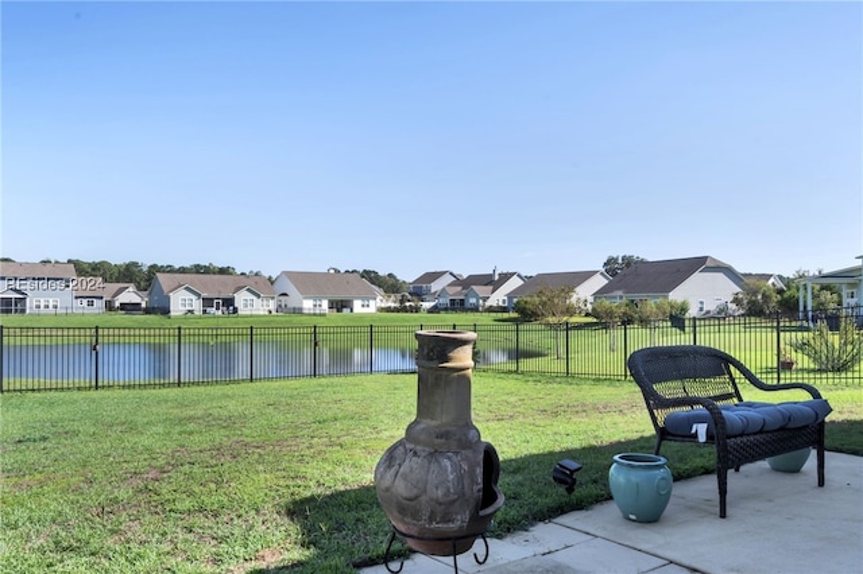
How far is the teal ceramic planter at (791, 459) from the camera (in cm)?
502.7
